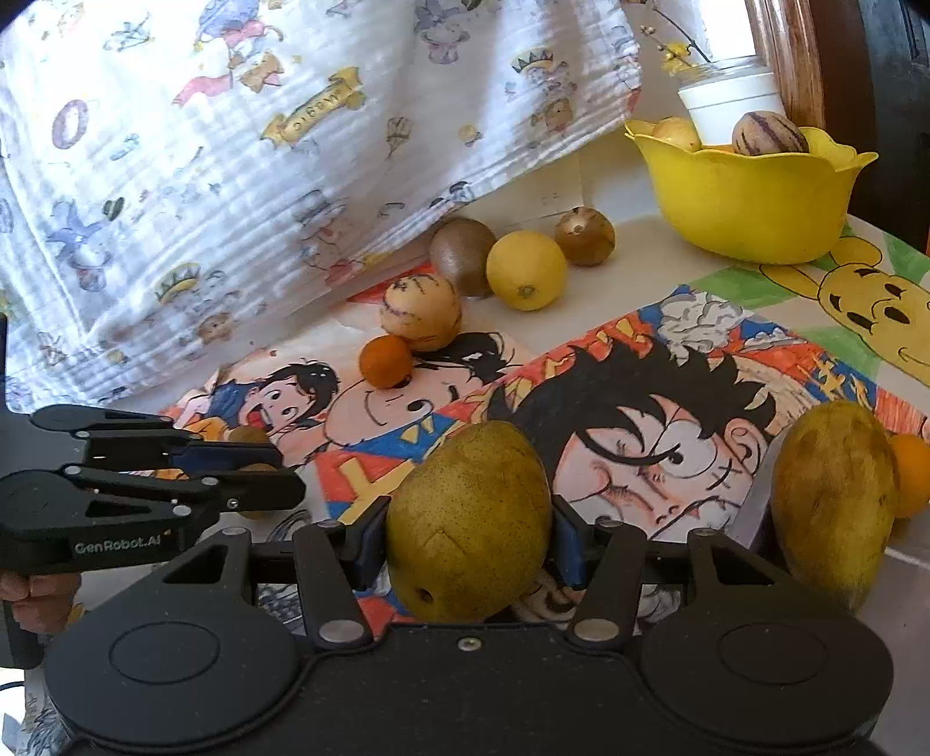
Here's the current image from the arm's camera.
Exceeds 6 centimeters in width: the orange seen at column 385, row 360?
Nope
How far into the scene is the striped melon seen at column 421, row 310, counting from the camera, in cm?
25.3 centimeters
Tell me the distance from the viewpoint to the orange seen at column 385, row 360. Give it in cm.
25.1 centimeters
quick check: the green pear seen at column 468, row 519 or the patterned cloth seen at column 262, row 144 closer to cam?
The green pear
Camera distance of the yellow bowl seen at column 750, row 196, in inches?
8.5 inches
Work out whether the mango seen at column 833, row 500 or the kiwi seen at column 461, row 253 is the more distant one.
The kiwi
